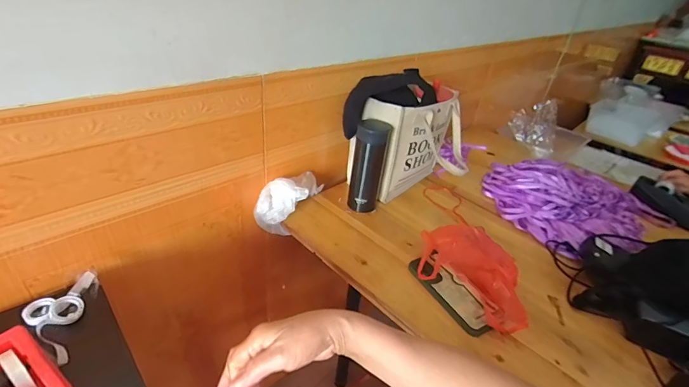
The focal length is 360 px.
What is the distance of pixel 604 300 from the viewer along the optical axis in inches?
23.92

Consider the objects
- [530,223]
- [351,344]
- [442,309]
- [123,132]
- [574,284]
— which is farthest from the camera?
[530,223]

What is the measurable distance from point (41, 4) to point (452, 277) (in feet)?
2.268

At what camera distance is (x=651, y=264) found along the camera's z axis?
2.122ft

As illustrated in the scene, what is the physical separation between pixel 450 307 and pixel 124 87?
1.913 feet

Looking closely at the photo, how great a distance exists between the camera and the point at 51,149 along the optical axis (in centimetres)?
45.7

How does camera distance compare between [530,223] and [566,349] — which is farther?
[530,223]

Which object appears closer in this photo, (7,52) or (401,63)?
(7,52)

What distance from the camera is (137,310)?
65.5 centimetres

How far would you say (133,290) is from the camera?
25.04 inches

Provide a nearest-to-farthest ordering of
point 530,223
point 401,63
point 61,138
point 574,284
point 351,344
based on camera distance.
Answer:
1. point 351,344
2. point 61,138
3. point 574,284
4. point 530,223
5. point 401,63

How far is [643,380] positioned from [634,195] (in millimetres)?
568

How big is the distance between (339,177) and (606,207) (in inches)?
24.01

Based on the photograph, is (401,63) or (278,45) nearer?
(278,45)

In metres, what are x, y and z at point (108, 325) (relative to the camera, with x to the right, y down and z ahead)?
(-0.328, 0.183, 0.495)

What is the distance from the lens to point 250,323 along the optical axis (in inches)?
35.95

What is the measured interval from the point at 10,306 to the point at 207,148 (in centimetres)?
35.3

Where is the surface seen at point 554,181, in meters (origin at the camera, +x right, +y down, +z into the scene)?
(0.483, -0.028, 0.822)

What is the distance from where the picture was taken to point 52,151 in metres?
0.459

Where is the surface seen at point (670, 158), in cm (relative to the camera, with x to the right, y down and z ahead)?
(170.4, -18.1, 186.7)

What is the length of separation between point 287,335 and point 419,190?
23.33 inches

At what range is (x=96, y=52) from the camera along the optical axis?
0.466 meters

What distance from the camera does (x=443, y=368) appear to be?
0.358 m
